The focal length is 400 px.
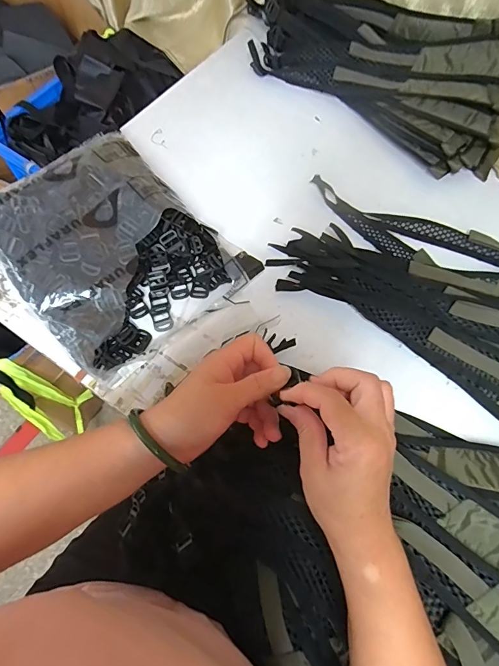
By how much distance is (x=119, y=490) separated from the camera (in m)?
0.327

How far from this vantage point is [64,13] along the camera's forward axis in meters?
1.158

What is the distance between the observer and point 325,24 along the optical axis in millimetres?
722

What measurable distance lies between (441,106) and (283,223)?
0.357 m

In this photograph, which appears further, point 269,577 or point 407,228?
point 407,228

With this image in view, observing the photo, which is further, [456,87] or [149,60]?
[149,60]

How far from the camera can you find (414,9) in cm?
72.4

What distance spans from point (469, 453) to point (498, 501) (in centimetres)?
5.9

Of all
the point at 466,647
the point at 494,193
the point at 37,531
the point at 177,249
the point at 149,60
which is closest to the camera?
the point at 37,531

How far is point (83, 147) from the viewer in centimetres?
59.4

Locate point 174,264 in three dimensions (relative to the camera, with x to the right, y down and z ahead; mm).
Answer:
(-109, -100, 575)

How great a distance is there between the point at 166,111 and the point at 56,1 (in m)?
0.806

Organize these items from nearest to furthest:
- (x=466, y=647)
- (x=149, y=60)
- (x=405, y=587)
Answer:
(x=405, y=587)
(x=466, y=647)
(x=149, y=60)

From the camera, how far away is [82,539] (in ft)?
1.711

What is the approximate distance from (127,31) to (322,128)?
66.0 cm

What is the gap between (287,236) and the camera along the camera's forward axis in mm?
610

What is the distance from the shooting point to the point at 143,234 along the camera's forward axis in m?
0.559

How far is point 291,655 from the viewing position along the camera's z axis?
0.403m

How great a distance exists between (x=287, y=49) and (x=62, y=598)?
2.862 feet

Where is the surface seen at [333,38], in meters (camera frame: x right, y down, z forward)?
(0.154, -0.539, 0.717)

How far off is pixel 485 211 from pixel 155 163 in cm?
55.2

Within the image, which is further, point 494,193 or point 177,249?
point 494,193

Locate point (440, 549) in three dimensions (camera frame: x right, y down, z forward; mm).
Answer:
(195, 222, 405)
